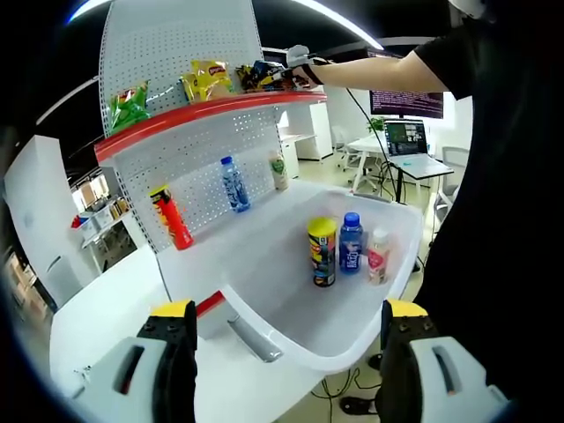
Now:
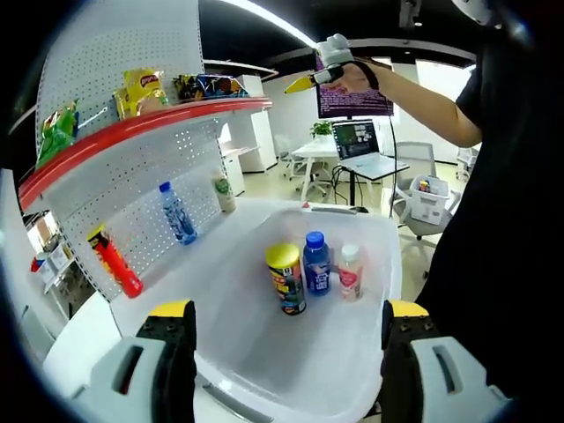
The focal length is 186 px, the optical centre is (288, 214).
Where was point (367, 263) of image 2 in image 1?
[395, 250]
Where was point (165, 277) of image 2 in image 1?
[215, 236]
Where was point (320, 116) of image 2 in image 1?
[372, 112]
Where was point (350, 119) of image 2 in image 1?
[401, 118]
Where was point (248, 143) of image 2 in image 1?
[306, 131]
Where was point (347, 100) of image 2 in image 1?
[398, 99]
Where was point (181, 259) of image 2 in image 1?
[231, 225]
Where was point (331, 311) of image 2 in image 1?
[356, 290]
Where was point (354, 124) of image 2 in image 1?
[405, 123]
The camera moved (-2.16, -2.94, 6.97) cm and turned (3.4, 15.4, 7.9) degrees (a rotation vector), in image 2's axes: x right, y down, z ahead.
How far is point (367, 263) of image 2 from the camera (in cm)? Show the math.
In image 1: (395, 250)
Lens distortion: too large to triangulate
Estimated depth: about 41.7 cm
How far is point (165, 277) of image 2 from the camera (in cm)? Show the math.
In image 1: (215, 236)
Lens distortion: too large to triangulate
Estimated depth: about 41.2 cm
